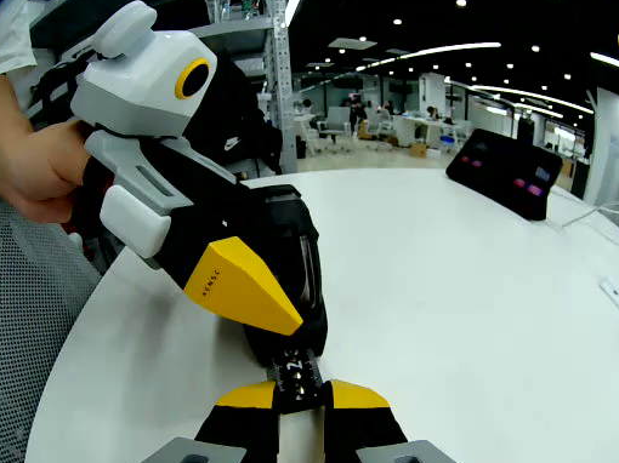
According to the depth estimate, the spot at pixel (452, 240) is 277 millimetres from the camera.
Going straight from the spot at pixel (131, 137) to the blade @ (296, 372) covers 150 millimetres.
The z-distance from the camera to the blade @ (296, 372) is 117 millimetres.
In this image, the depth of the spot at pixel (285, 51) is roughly 789 millimetres.
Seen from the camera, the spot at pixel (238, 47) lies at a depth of 1031 millimetres.
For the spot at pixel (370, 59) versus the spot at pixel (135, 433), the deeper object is the spot at pixel (370, 59).
